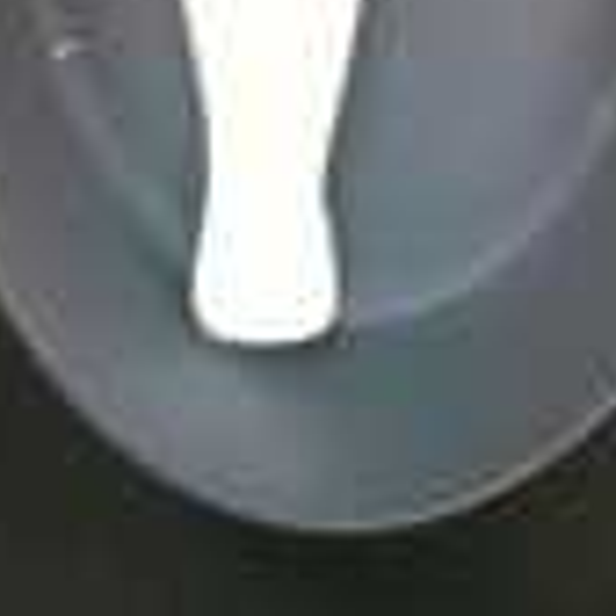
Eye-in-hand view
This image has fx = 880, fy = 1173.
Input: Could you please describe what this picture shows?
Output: The picture is a close, somewhat blurry view of a bright white object with a rounded end, lying over a grey, round-edged dish-like item on a dark surface.
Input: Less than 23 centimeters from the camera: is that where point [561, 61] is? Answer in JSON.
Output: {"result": true}
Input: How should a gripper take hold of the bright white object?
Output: It should close gently on the two opposite long sides at the narrower section.
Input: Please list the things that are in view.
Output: A white elongated object, a grey dish-like item with a curved rim, and a dark surface are in view.
